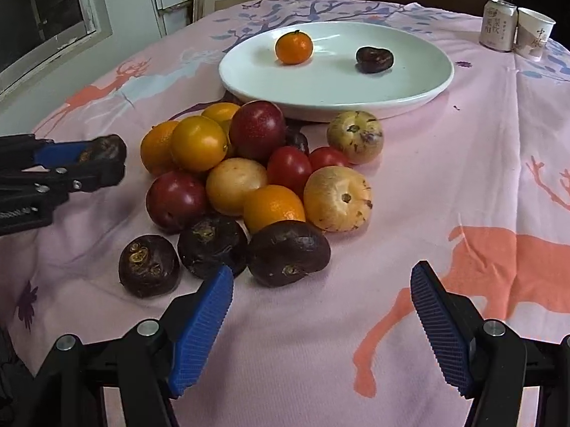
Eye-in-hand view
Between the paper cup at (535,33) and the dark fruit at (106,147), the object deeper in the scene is the paper cup.
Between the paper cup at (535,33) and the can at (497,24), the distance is 7 cm.
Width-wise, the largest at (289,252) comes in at 4 cm.
